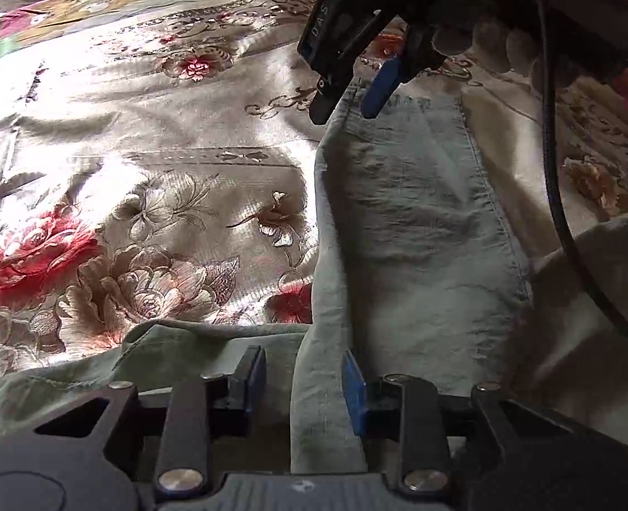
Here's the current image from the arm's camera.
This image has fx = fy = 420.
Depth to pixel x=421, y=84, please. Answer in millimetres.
436 mm.
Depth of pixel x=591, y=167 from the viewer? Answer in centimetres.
33.4 cm.
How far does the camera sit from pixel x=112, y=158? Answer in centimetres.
31.3 cm.
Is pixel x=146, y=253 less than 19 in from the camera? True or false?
True.
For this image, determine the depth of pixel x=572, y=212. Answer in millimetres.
300 mm.
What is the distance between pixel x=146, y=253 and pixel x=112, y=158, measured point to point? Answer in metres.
0.117 m.
